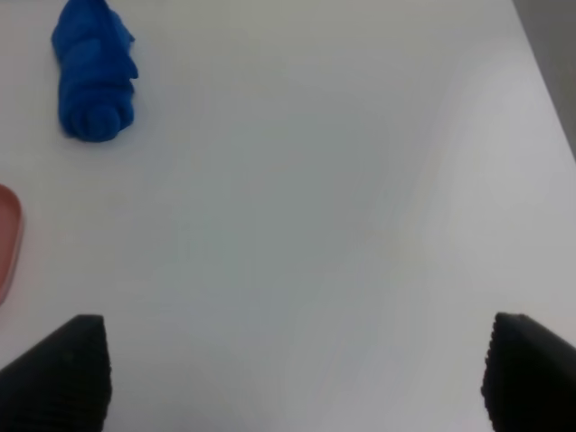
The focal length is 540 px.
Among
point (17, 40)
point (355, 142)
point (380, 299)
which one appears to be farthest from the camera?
point (17, 40)

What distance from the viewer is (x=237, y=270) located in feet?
1.31

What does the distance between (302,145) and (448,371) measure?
231 mm

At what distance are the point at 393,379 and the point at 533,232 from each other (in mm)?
157

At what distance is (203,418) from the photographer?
33.1cm

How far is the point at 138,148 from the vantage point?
0.50 m

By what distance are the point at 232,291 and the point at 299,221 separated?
0.08m

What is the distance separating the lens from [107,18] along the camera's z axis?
50.3 centimetres

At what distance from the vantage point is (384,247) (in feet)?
1.32

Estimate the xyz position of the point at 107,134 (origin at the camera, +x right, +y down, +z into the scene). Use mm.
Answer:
(-162, -73, 492)

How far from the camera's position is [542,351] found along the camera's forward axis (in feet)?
0.33

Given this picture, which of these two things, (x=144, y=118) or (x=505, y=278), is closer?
(x=505, y=278)

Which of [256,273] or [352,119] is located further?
[352,119]

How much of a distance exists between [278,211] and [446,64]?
240 millimetres

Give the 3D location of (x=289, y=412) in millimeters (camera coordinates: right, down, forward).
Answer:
(1, 118, 329)

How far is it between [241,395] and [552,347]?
265 mm

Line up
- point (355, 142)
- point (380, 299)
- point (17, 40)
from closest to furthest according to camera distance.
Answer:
1. point (380, 299)
2. point (355, 142)
3. point (17, 40)

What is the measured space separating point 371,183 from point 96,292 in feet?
0.75

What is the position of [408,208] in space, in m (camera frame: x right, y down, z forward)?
(0.094, -0.006, 0.425)

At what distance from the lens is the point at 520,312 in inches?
14.12

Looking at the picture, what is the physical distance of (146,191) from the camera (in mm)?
462

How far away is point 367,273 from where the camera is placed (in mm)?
389
